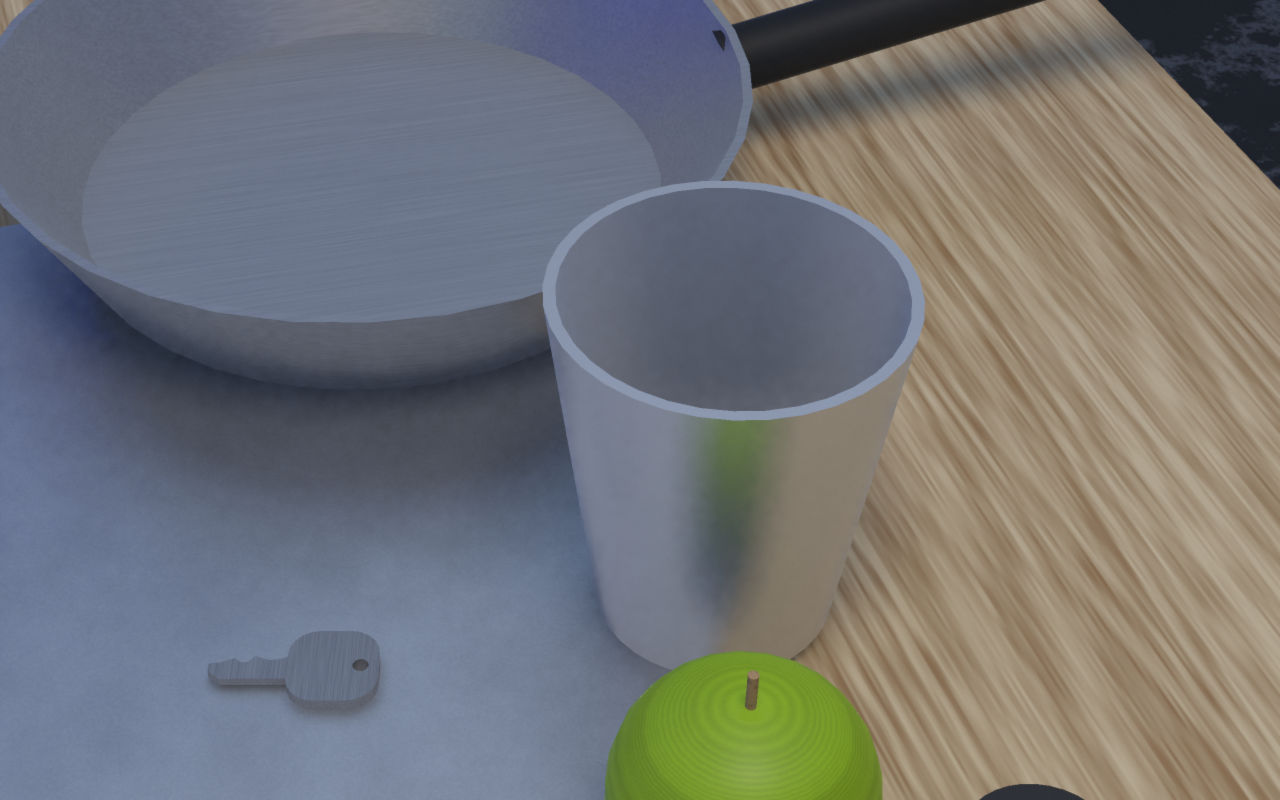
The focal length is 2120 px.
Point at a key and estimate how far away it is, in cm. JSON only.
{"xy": [314, 670], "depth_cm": 53.2}
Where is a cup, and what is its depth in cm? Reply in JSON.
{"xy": [726, 336], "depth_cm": 55.1}
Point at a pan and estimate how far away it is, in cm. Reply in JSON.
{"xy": [377, 157], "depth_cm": 69.8}
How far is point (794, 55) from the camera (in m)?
0.69
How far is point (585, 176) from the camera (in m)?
0.69
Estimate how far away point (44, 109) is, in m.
0.68
